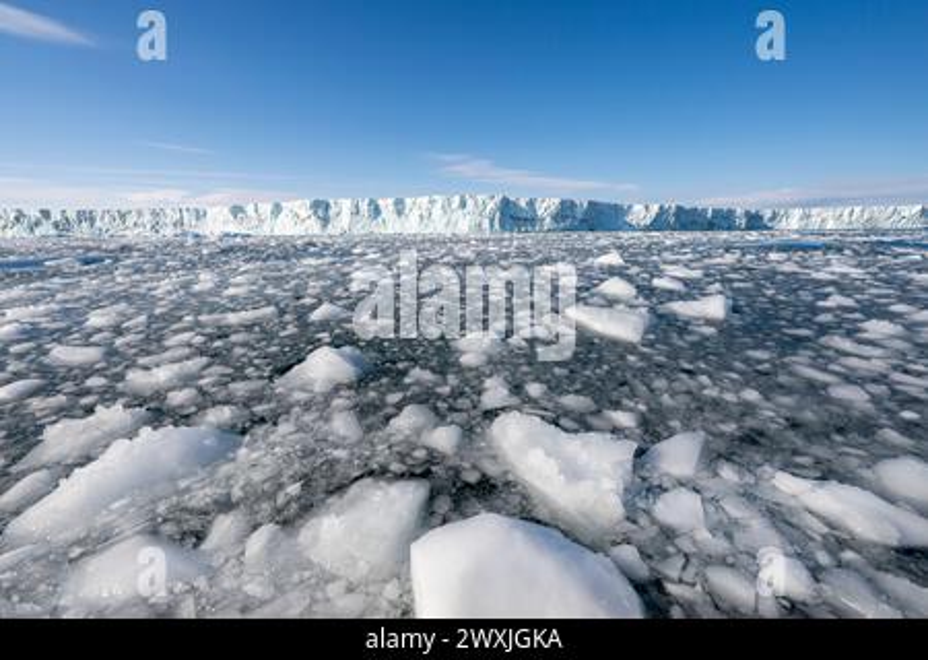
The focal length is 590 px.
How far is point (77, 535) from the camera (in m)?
2.87
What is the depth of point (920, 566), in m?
2.67
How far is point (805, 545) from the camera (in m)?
2.77
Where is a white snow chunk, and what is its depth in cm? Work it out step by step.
Position in the image: (514, 574)
Endpoints: (413, 562), (634, 590)
Apparent size = √((634 − 413)² + (590 − 562)²) = 223 px
Physical size ≈ 95.0 cm
Depth = focal length × physical size ÷ apparent size = 590 × 95.0 ÷ 223 = 251.3 cm
